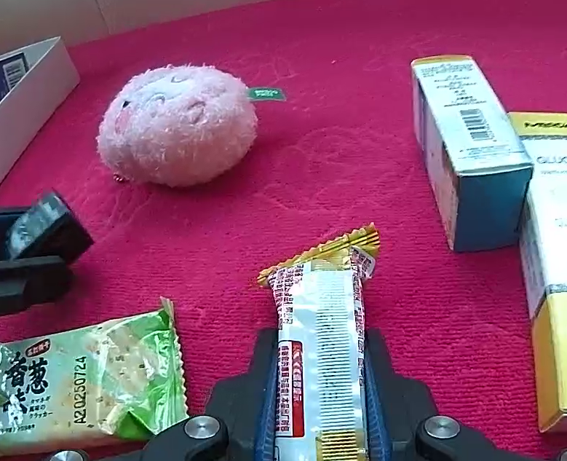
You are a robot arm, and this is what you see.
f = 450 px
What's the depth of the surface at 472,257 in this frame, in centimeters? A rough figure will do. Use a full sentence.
The surface at 472,257 is at a depth of 14 cm.

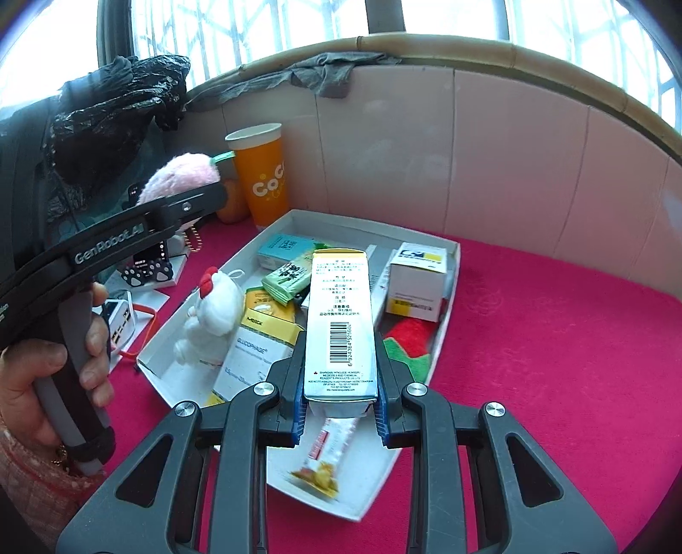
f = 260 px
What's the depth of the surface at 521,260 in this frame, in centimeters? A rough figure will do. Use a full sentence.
The surface at 521,260 is at a depth of 32 cm.

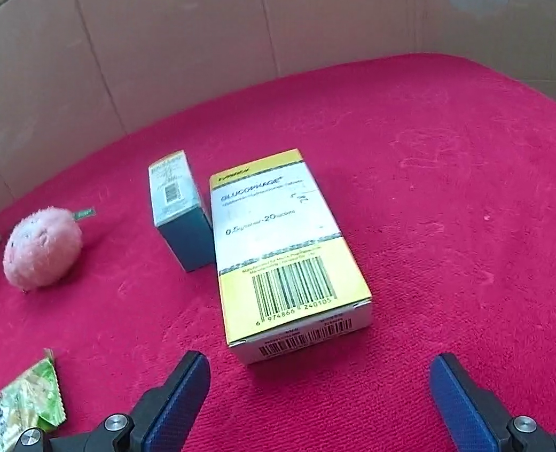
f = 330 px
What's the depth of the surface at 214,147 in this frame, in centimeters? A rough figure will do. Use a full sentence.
The surface at 214,147 is at a depth of 27 cm.

